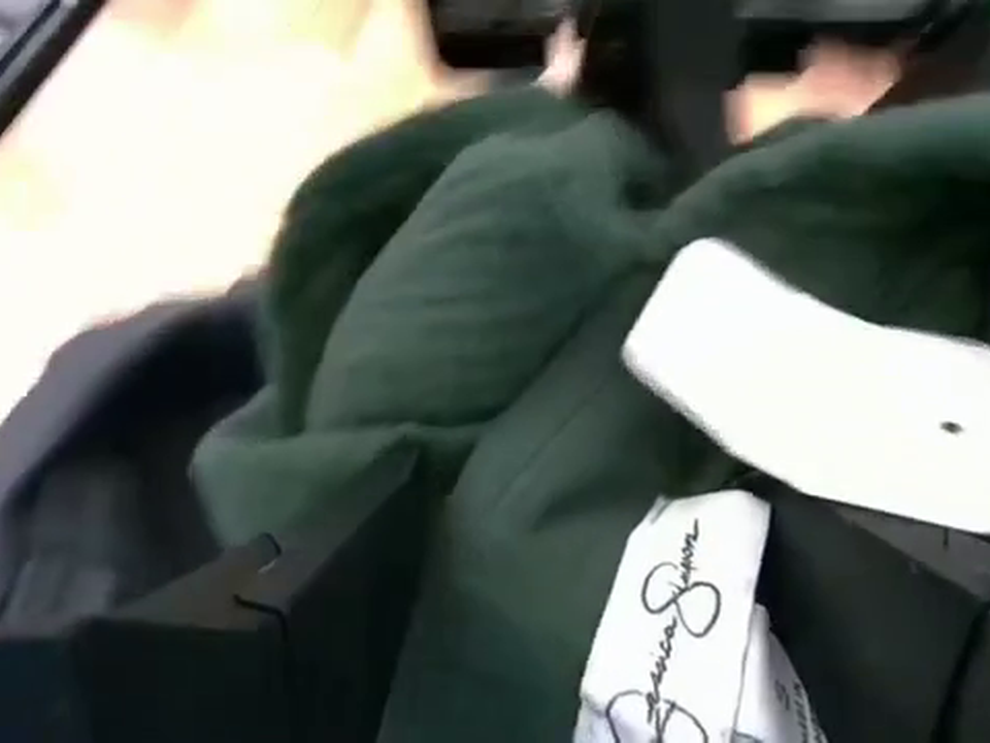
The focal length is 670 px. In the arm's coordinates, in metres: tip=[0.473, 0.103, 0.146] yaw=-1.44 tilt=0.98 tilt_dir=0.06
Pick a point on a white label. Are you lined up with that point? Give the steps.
White label: at (830, 405)
Spot straight below the gripper: (584, 484)
Error right in the image ≈ 0.027 m
Error up in the image ≈ -0.001 m
Image right, in the arm's axes = (cos(yaw), sin(yaw)) = (cos(-1.44), sin(-1.44)) = (0.130, -0.991)
Image up, in the arm's axes = (-sin(yaw), cos(yaw)) = (0.991, 0.130)
Move = error right × image right + error up × image up = 0.027 × (0.130, -0.991) + (-0.001) × (0.991, 0.130) = (0.003, -0.027) m
Target = tip + move = (0.473, 0.103) + (0.003, -0.027) = (0.476, 0.076) m
Distance to move = √(0.003² + (-0.027)²) = 0.027 m
Lined up (within 0.02 m)? 0.027 ≥ 0.02, so no
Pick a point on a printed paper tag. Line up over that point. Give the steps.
Printed paper tag: at (677, 620)
Spot straight below the gripper: (584, 484)
Error right in the image ≈ 0.008 m
Error up in the image ≈ -0.025 m
Image right, in the arm's axes = (cos(yaw), sin(yaw)) = (cos(-1.44), sin(-1.44)) = (0.130, -0.991)
Image up, in the arm's axes = (-sin(yaw), cos(yaw)) = (0.991, 0.130)
Move = error right × image right + error up × image up = 0.008 × (0.130, -0.991) + (-0.025) × (0.991, 0.130) = (-0.024, -0.011) m
Target = tip + move = (0.473, 0.103) + (-0.024, -0.011) = (0.449, 0.092) m
Distance to move = √((-0.024)² + (-0.011)²) = 0.026 m
Already lined up (within 0.02 m)? 0.026 ≥ 0.02, so no
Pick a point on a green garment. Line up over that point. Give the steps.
Green garment: at (522, 558)
Spot straight below the gripper: (584, 484)
Error right in the image ≈ -0.011 m
Error up in the image ≈ -0.016 m
Image right, in the arm's axes = (cos(yaw), sin(yaw)) = (cos(-1.44), sin(-1.44)) = (0.130, -0.991)
Image up, in the arm's axes = (-sin(yaw), cos(yaw)) = (0.991, 0.130)
Move = error right × image right + error up × image up = -0.011 × (0.130, -0.991) + (-0.016) × (0.991, 0.130) = (-0.017, 0.009) m
Target = tip + move = (0.473, 0.103) + (-0.017, 0.009) = (0.456, 0.112) m
Distance to move = √((-0.017)² + 0.009²) = 0.019 m
Already lined up (within 0.02 m)? 0.019 < 0.02, so yes
